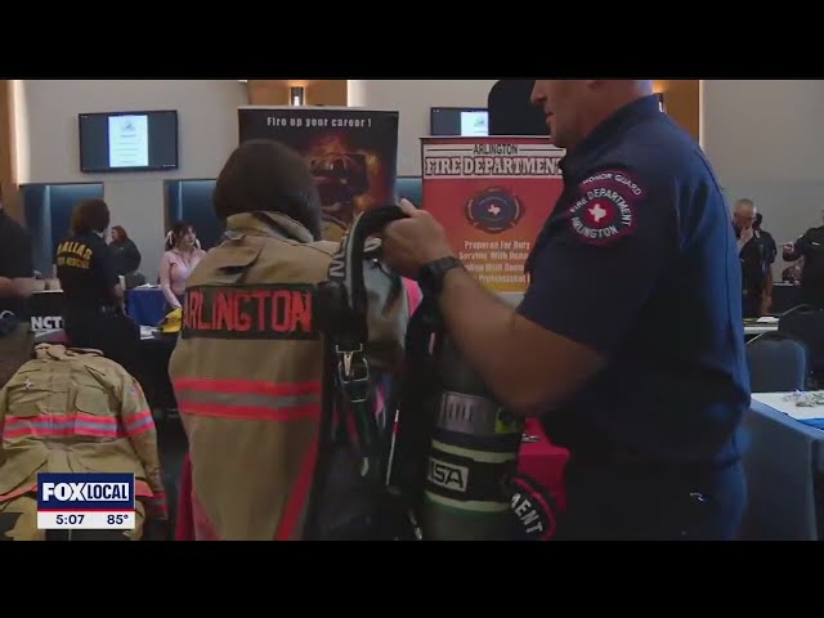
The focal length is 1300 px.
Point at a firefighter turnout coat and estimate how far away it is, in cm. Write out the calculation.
Location: (252, 380)
Opposite edges: (245, 540), (260, 215)
Span in pixels = √((260 − 245)² + (540 − 215)²) = 325 px
Real span ≈ 71.0 cm
Depth = focal length × real span / span in pixels = 1300 × 71.0 / 325 = 284.0 cm
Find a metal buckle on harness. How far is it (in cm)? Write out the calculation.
Location: (354, 374)
Opposite edges: (348, 350), (361, 402)
Span in pixels = √((361 − 348)² + (402 − 350)²) = 54 px
Real span ≈ 10.6 cm
Depth = focal length × real span / span in pixels = 1300 × 10.6 / 54 = 255.2 cm
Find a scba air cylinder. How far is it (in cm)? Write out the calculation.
Location: (468, 460)
Opposite edges: (447, 341), (470, 540)
Span in pixels = √((470 − 447)² + (540 − 341)²) = 200 px
Real span ≈ 39.0 cm
Depth = focal length × real span / span in pixels = 1300 × 39.0 / 200 = 253.5 cm
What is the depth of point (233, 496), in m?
2.911
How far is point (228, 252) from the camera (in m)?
2.896
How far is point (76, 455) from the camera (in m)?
3.966
